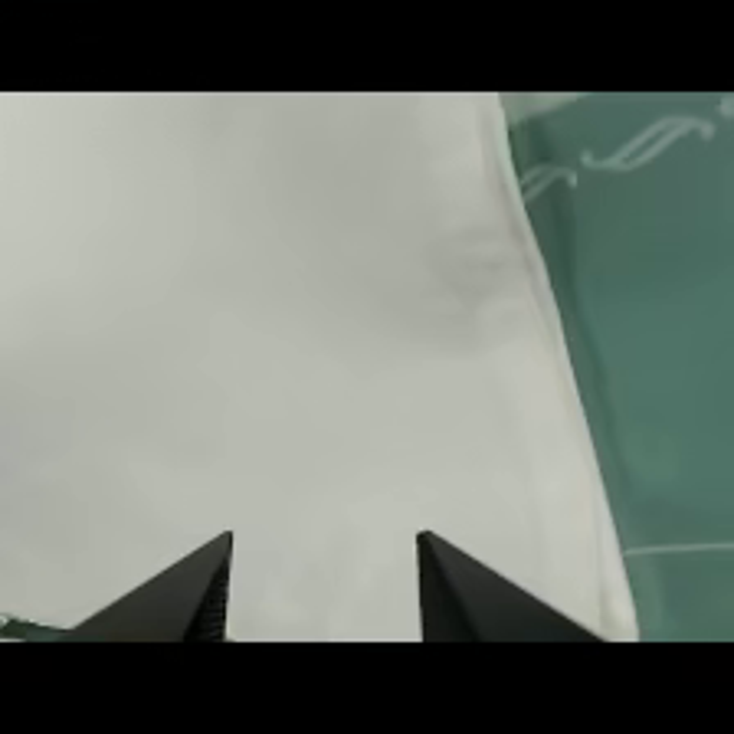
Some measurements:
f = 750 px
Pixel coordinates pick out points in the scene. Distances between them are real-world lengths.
From the spot at (542, 447) to the spot at (715, 253) it is 7.7 centimeters.
From the spot at (588, 480) to the spot at (670, 476) it is 2.4 centimeters.
From the spot at (427, 293) to the spot at (640, 532) it is 10.1 centimeters.
In terms of distance to the camera, between the spot at (640, 532) and the spot at (715, 253) the larger belongs to the spot at (640, 532).
From the lens, the spot at (335, 348) is about 28.2 centimeters away.
The range from the camera to the spot at (588, 480) is 23.8 centimeters.
The spot at (542, 447) appears at a camera distance of 24.5 centimeters.
